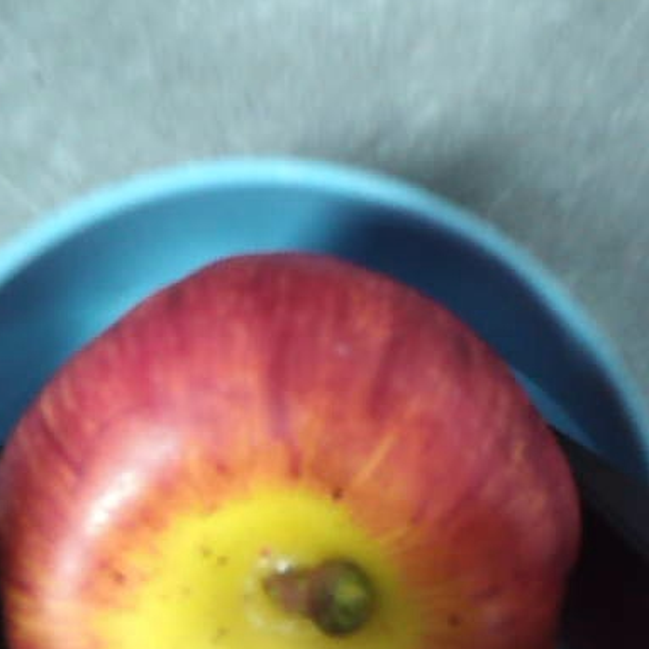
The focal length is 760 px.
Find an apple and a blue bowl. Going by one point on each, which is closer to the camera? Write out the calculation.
Apple: at (288, 468), depth ≈ 7.1 cm
Blue bowl: at (70, 277), depth ≈ 12.7 cm
Comparison: 7.1 < 12.7
Closer: apple
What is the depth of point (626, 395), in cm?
10.8
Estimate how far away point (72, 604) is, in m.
0.074
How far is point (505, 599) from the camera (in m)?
0.073
